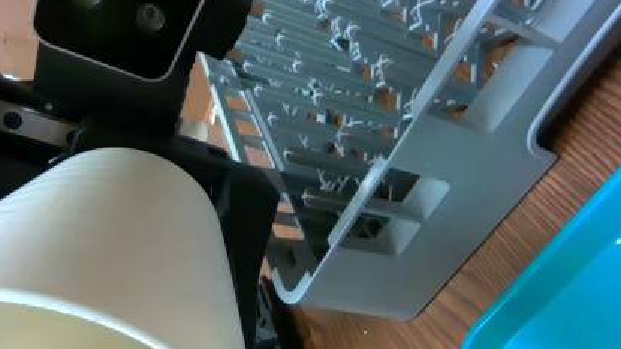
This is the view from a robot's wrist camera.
[request] Let me know the depth of the spot at (196, 164). Round it.
[reply] about 16 cm
[request] Is the spot at (428, 141) nearer than 40 cm to the camera or not? Answer yes or no.
[reply] yes
[request] I want to know how far the spot at (401, 339) is from the spot at (68, 237). Round it.
[reply] about 34 cm
[request] If you measured straight from the spot at (136, 9) to the spot at (196, 164) with a ruler, what would you get? Round it.
[reply] about 5 cm
